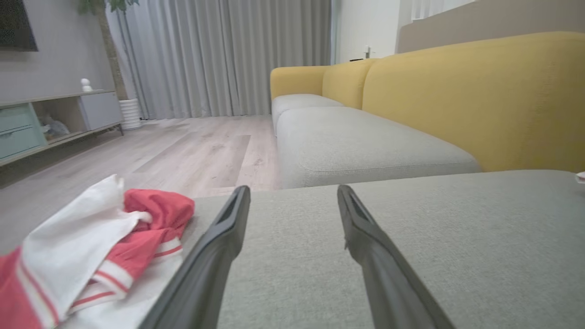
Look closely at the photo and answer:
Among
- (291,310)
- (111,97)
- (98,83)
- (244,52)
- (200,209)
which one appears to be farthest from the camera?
(244,52)

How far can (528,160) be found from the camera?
58.8cm

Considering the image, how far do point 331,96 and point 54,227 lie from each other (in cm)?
232.4

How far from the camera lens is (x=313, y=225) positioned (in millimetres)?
292

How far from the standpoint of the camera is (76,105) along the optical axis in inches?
74.33

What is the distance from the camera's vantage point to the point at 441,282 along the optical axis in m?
0.204

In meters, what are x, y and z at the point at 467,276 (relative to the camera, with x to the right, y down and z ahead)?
(0.167, 0.097, 0.207)

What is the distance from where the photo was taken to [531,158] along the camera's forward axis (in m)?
0.584

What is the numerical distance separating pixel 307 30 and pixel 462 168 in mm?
3313

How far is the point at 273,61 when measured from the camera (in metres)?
3.305

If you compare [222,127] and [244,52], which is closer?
[222,127]

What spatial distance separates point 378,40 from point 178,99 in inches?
111.82

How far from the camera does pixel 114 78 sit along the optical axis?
255.3cm

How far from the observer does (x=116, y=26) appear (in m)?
2.876

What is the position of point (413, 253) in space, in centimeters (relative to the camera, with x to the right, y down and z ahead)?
(13.0, 8.4, 23.7)

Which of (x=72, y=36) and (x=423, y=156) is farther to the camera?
(x=72, y=36)

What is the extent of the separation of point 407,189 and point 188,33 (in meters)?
3.713

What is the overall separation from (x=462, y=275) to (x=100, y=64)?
3.720 metres

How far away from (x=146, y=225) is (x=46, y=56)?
2.896 metres

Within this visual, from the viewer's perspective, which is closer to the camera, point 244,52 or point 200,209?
point 200,209

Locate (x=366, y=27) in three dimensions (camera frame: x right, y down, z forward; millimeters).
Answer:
(706, -1419, 2107)

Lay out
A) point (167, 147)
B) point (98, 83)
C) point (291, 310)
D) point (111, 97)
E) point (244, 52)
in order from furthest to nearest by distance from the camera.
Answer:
point (244, 52), point (98, 83), point (111, 97), point (167, 147), point (291, 310)

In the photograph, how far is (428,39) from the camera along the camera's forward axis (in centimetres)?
131.4
